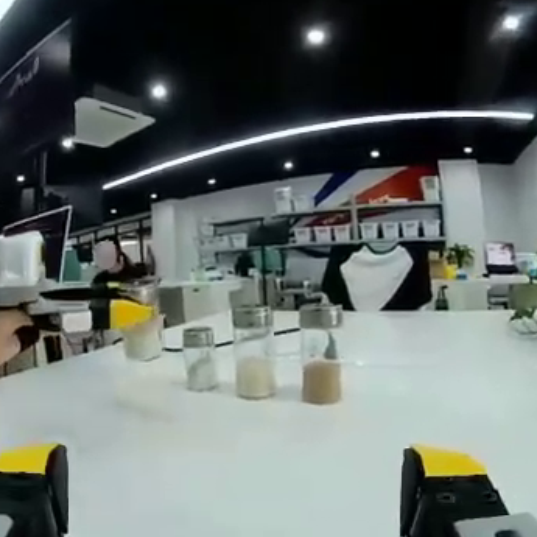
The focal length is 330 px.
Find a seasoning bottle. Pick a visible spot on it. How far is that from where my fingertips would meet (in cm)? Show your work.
Where the fingertips would meet: pixel (261, 437), depth ~ 12.8 cm
Seasoning bottle: pixel (254, 319), depth ~ 41.3 cm
Forward = object depth - fingertip depth = 41.3 - 12.8 = 28.5 cm
Right of the fingertips ~ 1.4 cm
Down from the fingertips ~ -3.5 cm
Straight-line distance = sqrt(forward**2 + right**2 + down**2) = sqrt(28.5**2 + 1.4**2 + (-3.5)**2) = 28.7 cm
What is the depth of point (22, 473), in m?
0.076
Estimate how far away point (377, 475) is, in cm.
23.0
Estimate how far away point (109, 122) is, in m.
2.809
